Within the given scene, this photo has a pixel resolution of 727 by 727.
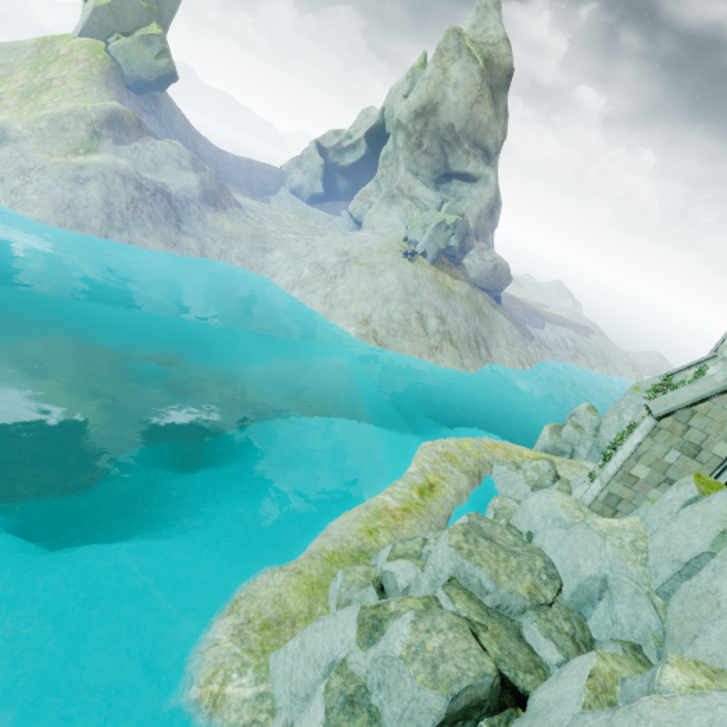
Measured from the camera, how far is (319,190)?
6354cm

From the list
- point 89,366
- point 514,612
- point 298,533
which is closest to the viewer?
point 514,612

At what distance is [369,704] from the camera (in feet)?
27.0

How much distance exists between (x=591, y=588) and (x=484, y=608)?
9.47 ft

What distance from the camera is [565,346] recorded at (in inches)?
2430

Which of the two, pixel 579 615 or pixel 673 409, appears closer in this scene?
pixel 579 615

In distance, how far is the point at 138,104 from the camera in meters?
53.3

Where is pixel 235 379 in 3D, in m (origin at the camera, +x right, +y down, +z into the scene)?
(-9.13, 1.21, 31.39)

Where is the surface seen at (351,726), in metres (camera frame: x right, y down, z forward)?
(-0.22, 6.87, 7.96)

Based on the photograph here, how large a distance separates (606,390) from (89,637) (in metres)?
63.4

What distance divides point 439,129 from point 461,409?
31.5 meters

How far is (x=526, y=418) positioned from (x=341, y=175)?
45740mm

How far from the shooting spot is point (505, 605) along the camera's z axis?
10.5 metres

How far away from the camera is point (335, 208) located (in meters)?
66.4

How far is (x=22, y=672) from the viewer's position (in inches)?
372

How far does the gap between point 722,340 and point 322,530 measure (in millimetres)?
17064

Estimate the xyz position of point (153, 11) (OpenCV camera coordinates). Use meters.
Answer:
(-24.53, -40.75, 54.10)

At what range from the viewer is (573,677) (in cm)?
792

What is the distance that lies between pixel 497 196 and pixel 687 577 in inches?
2020

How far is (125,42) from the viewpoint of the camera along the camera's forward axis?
52.1 meters

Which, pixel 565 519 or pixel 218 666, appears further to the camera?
pixel 565 519

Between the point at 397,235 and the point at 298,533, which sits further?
the point at 397,235

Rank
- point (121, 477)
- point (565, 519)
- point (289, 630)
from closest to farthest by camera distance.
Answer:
point (289, 630), point (565, 519), point (121, 477)
